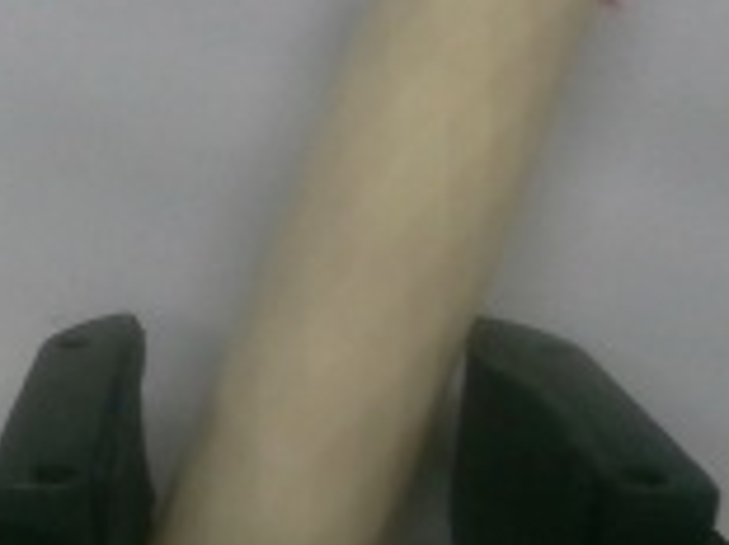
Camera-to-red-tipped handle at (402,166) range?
3.9 in
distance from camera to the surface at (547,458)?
3.1 in
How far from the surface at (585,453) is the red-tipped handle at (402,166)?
1.4 in
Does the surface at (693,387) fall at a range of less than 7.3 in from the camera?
Yes
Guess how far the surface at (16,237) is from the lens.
4.4 in
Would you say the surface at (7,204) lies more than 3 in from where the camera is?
Yes
